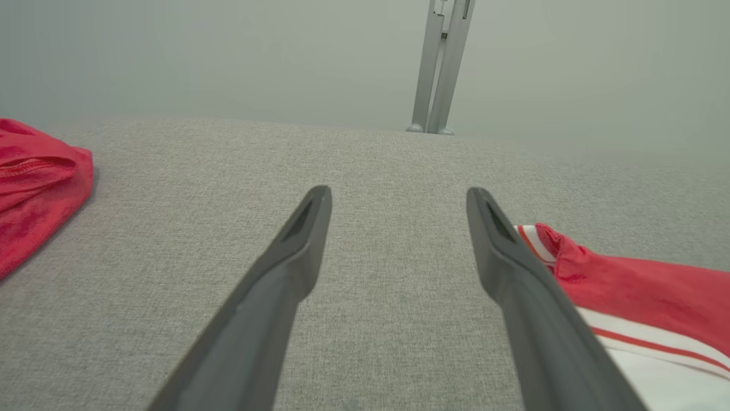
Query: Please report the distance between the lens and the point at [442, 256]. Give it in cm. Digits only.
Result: 24.6
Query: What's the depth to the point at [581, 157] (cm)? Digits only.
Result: 40.2
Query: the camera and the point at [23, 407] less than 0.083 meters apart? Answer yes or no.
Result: no
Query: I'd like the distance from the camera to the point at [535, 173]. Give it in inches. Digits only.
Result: 13.8
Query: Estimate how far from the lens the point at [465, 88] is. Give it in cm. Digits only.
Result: 67.3
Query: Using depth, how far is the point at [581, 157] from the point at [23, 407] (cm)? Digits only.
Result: 52.0
